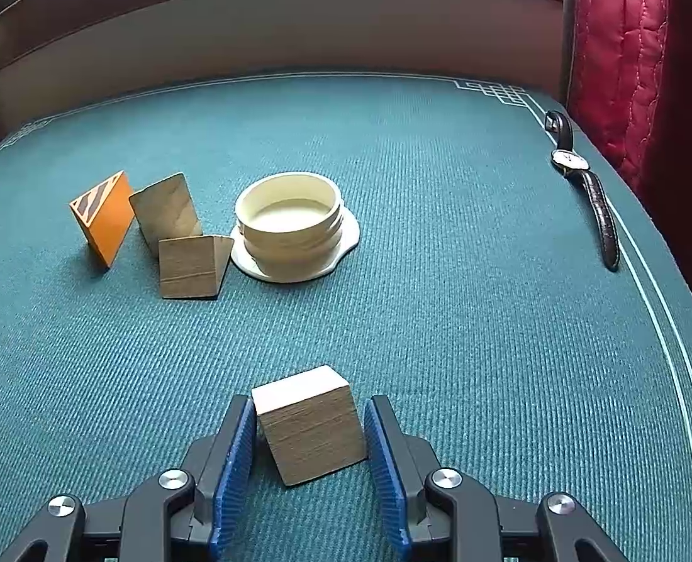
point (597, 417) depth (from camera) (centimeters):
11.8
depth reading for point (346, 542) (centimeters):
9.6
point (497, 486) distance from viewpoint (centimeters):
10.5
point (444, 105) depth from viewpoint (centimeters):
31.6
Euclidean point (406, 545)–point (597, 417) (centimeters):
9.9
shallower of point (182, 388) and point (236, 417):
point (236, 417)
